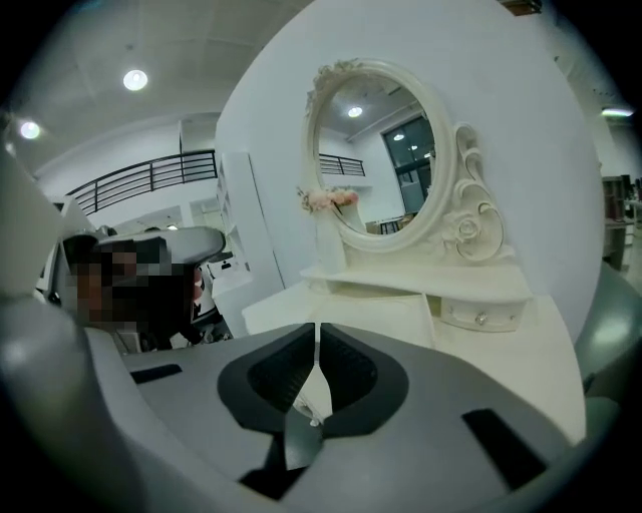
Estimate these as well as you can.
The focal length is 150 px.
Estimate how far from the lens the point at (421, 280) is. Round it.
32 cm
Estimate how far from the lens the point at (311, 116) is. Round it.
47 cm
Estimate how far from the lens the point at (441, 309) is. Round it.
26 cm
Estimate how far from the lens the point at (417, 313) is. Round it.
24 cm
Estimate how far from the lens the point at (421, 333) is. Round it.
19 cm
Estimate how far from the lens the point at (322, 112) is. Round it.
46 cm
